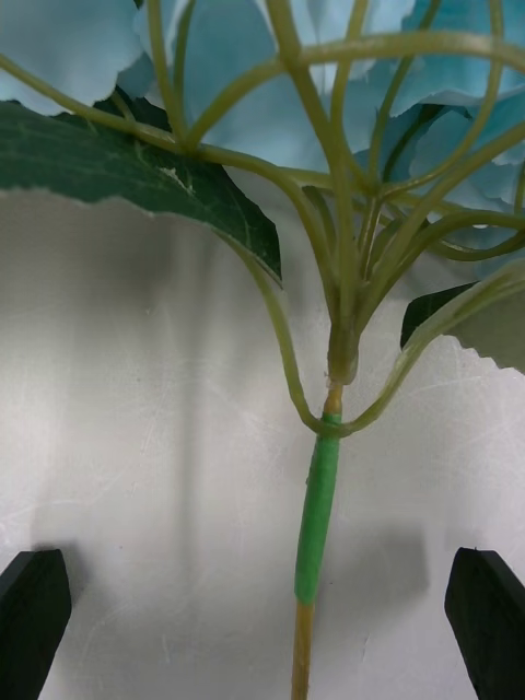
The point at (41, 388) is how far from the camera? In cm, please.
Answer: ~9.8 cm
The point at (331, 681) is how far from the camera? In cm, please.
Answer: ~11.4 cm
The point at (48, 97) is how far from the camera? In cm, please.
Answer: ~6.0 cm
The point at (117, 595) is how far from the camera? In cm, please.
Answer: ~10.6 cm
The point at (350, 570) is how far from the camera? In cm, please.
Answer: ~11.1 cm
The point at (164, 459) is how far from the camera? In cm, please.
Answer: ~10.3 cm
